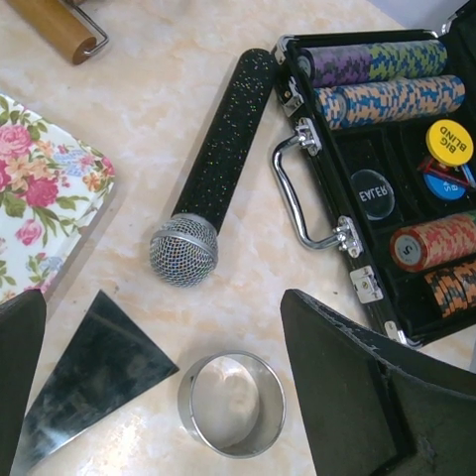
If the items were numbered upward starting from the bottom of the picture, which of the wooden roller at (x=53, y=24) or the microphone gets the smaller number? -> The microphone
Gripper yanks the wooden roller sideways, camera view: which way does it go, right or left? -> Right
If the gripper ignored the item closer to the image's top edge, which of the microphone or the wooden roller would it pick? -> The microphone
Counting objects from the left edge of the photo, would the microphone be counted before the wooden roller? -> No
